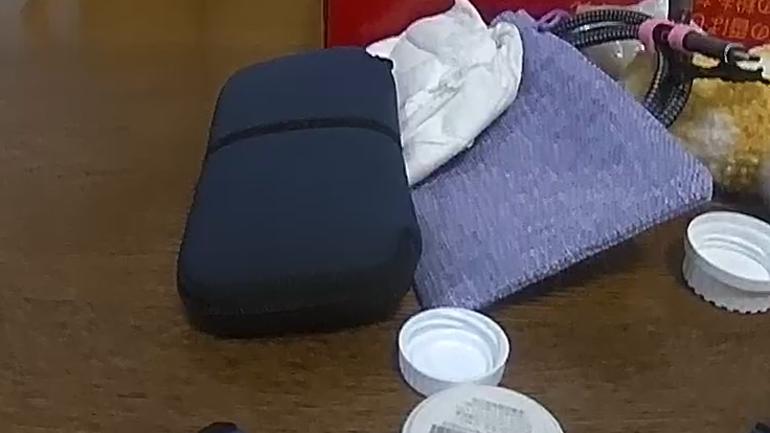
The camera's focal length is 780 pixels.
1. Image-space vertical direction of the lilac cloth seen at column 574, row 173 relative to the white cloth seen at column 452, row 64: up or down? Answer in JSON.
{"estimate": "down"}
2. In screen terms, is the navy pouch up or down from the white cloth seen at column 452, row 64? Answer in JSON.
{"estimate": "down"}
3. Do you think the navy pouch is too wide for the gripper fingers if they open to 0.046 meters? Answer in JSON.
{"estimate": true}
